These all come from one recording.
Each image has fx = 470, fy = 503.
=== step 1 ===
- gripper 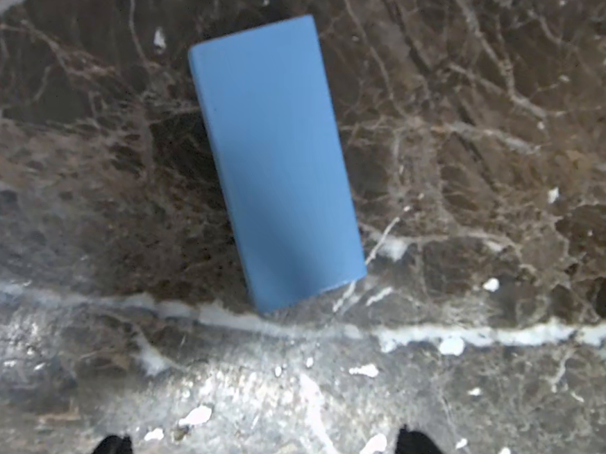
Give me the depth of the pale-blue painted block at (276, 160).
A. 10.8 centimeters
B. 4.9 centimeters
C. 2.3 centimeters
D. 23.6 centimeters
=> A
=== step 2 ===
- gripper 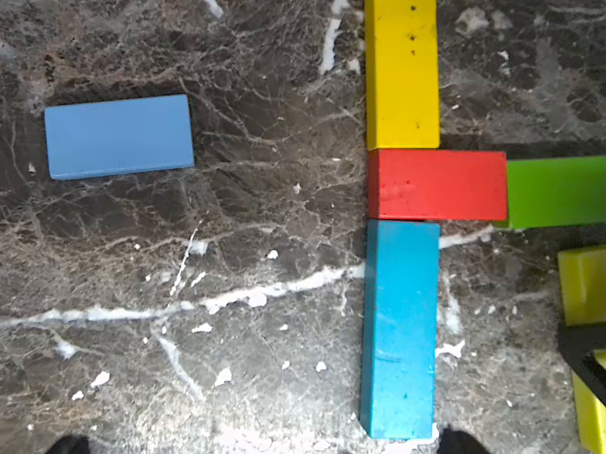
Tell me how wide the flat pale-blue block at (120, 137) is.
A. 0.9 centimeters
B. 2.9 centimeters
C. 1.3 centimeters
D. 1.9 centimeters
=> B
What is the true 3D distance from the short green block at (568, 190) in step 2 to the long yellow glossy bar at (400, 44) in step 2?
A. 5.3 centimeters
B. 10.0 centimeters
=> B
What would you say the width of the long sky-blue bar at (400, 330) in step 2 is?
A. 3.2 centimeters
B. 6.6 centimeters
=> A
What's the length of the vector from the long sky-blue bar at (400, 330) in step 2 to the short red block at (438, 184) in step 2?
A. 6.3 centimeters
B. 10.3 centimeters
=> A
